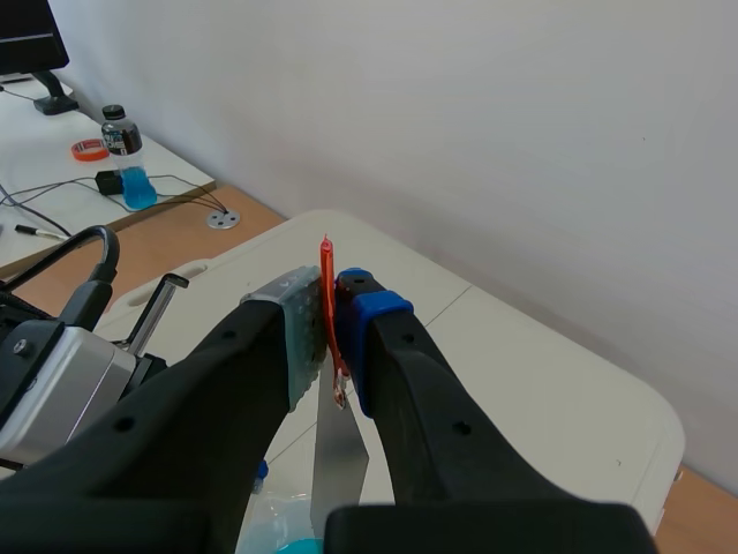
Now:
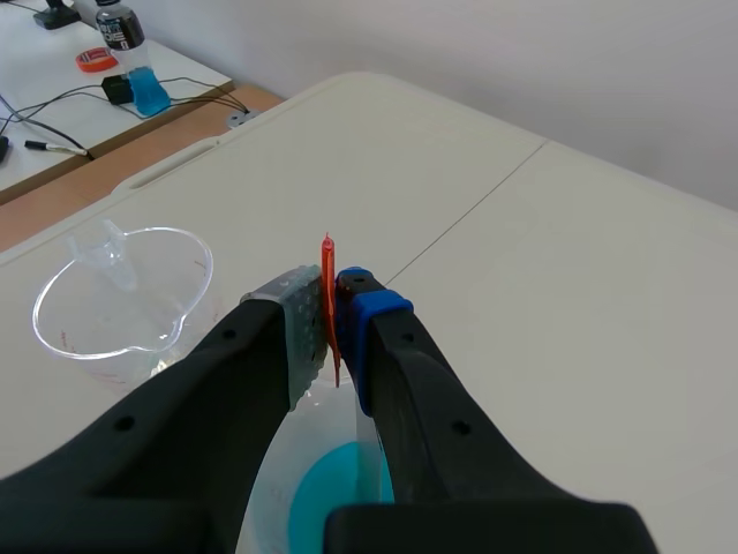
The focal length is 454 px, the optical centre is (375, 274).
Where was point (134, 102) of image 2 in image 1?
[123, 195]
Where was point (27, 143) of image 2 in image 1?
[17, 227]
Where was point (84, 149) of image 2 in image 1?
[71, 236]
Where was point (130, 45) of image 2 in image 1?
[129, 152]
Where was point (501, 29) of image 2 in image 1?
[443, 184]
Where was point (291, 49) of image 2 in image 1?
[271, 165]
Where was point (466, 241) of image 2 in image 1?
hidden
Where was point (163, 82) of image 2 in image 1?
[151, 178]
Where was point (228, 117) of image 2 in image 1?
[209, 216]
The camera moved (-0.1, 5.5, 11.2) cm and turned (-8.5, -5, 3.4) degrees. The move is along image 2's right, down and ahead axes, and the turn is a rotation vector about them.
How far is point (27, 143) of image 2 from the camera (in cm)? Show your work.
Same point in image 1: (17, 227)
Lens distortion: too large to triangulate
Depth by eye: about 85.9 cm
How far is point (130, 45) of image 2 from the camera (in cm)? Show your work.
Same point in image 1: (129, 152)
Lens distortion: small
With the camera's turn undone = (129, 152) rotated by (8.5, 5, -3.4) degrees = (159, 98)
Disparity in y = 98 - 45 = 53 px
Pixels from centre = 98 - 274 = -176 px
Depth = (focal length * move down - pixels from centre * move ahead) / disparity = (454 * 5.5 - (-176) * 11.2) / 53 = (2497 - (-1971.2)) / 53 = 4468.2 / 53 = 84.3 cm
